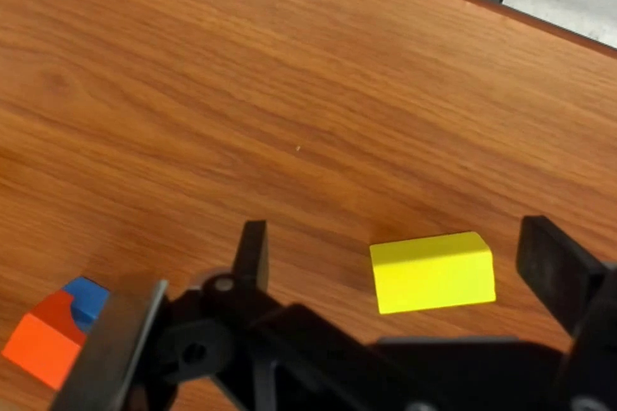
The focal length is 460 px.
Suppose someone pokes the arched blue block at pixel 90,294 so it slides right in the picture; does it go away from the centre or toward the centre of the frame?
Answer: toward the centre
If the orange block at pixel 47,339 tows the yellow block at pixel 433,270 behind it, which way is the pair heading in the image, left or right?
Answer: left
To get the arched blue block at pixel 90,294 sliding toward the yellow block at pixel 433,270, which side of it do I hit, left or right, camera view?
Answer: left
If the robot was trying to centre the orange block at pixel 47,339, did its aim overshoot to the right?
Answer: yes
